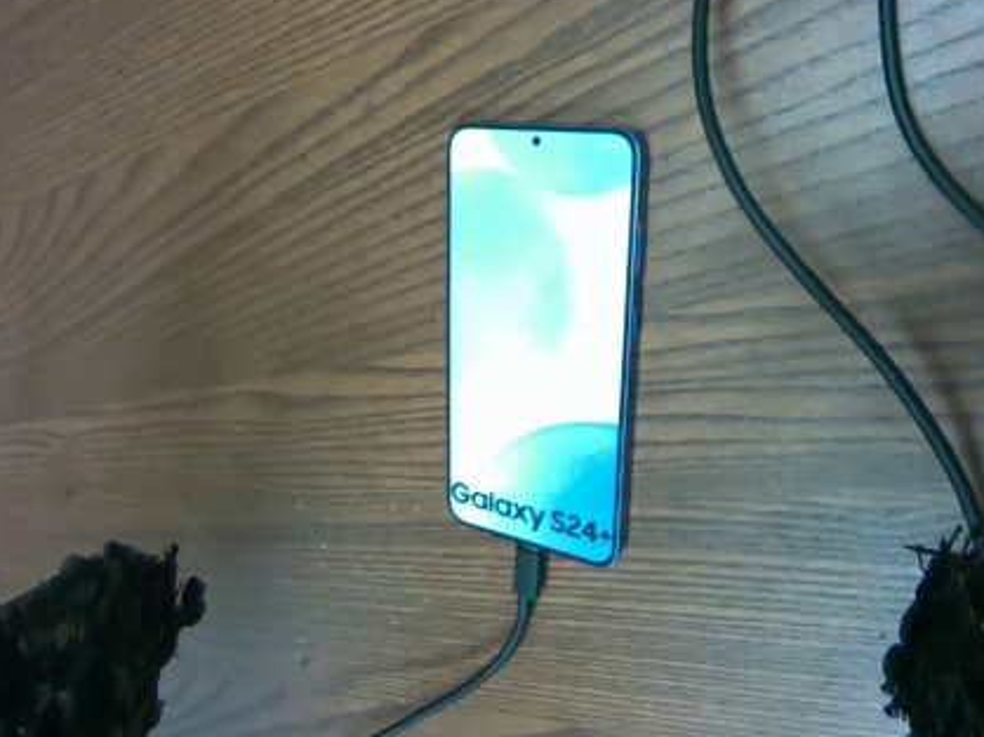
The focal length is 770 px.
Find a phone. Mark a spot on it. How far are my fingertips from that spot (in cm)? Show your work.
Where the fingertips would meet: pixel (547, 590), depth ≈ 9.5 cm
Phone: pixel (547, 180), depth ≈ 26.3 cm
Ahead = object depth − fingertip depth = 26.3 − 9.5 = 16.8 cm
Right of the fingertips ≈ 0.0 cm
Down from the fingertips ≈ -7.9 cm
Straight-line distance = √(ahead² + right² + down²) = √(16.8² + 0.0² + (-7.9)²) = 18.6 cm
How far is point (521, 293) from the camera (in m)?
0.277
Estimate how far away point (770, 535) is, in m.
0.260
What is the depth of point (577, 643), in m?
0.307
